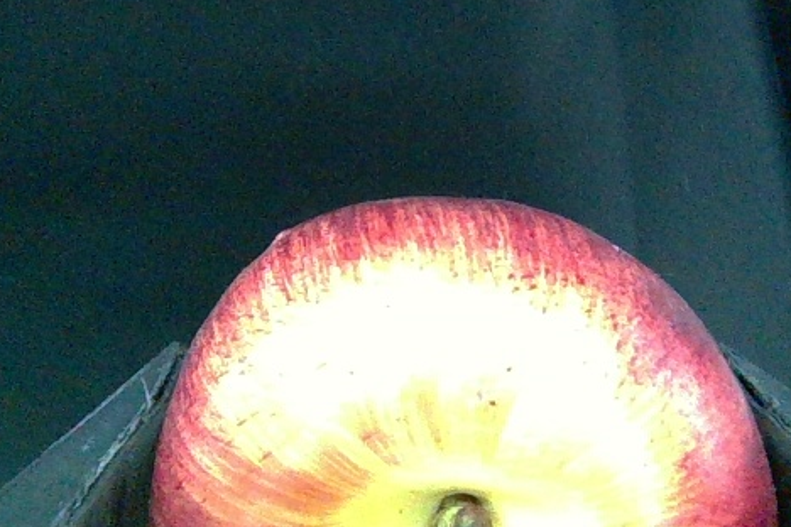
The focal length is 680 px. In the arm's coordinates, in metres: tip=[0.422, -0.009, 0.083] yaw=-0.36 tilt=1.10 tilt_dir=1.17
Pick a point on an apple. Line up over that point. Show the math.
Apple: pixel (462, 468)
Where the gripper would land: (446, 371)
Gap right in the image ≈ -0.003 m
Gap up in the image ≈ -0.019 m
Image right, in the arm's axes = (cos(yaw), sin(yaw)) = (cos(-0.36), sin(-0.36)) = (0.936, -0.352)
Image up, in the arm's axes = (-sin(yaw), cos(yaw)) = (0.352, 0.936)
Move = gap right × image right + gap up × image up = -0.003 × (0.936, -0.352) + (-0.019) × (0.352, 0.936) = (-0.009, -0.017) m
New position = tip + move = (0.422, -0.009) + (-0.009, -0.017) = (0.413, -0.026) m
Length of the move = √((-0.009)² + (-0.017)²) = 0.019 m
Lined up before moving (within 0.02 m)? 0.019 < 0.02, so yes
